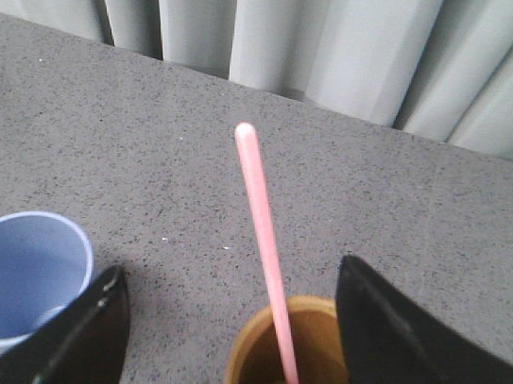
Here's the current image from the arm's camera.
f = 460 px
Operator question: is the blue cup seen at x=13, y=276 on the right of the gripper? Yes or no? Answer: no
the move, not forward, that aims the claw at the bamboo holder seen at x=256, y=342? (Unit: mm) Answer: 9 to the right; 84 down
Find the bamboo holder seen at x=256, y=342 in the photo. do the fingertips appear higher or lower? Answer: higher
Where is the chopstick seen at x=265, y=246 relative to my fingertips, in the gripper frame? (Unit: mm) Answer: 12 to the right; 32 down; 80 forward
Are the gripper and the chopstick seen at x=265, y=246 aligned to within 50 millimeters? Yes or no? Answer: yes
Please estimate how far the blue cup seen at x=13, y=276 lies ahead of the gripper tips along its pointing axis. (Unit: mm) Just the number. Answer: 149
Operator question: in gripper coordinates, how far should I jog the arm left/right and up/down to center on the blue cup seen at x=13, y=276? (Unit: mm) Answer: 137 to the left; 93 down
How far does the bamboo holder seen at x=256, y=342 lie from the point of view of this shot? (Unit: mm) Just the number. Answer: 221
